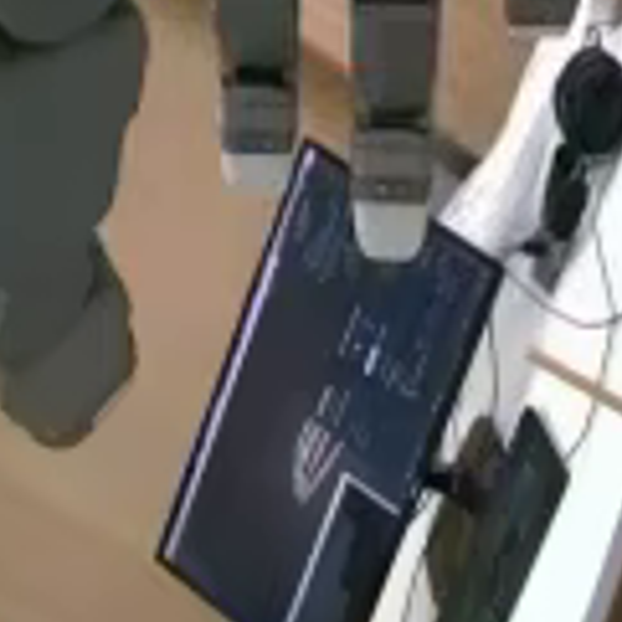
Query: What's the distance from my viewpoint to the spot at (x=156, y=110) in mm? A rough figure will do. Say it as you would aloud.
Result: two thousand seven hundred seventy millimetres
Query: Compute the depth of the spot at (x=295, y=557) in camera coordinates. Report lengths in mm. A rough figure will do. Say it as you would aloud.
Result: one thousand seventy-two millimetres
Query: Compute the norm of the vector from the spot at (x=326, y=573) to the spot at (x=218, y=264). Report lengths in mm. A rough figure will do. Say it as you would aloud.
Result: one thousand eight hundred twenty-one millimetres
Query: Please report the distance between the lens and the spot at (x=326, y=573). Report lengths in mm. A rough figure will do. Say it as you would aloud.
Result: one thousand sixty-three millimetres
